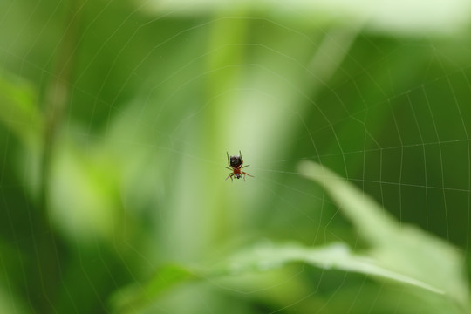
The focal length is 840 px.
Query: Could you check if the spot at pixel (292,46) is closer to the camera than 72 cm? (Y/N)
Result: Y
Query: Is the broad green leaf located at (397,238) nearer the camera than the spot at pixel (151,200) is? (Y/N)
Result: Y
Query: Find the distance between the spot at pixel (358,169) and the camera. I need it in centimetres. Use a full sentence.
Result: The spot at pixel (358,169) appears at a camera distance of 27.8 cm.
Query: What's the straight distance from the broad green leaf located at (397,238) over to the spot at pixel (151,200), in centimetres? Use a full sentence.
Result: The segment joining the broad green leaf located at (397,238) and the spot at pixel (151,200) has a length of 10.4 cm.
